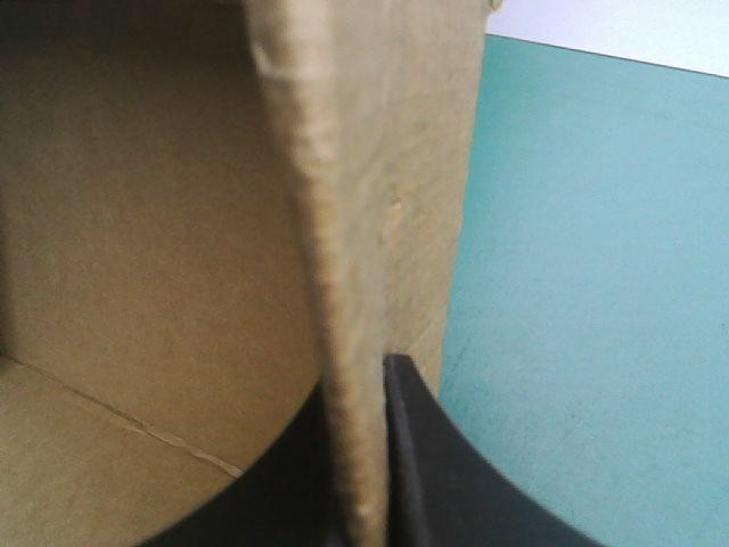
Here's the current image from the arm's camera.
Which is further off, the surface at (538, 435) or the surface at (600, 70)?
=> the surface at (600, 70)
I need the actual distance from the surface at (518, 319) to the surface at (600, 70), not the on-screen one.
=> 24.5 cm
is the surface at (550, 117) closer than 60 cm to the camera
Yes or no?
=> yes
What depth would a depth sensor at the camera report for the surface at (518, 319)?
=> 40.2 cm
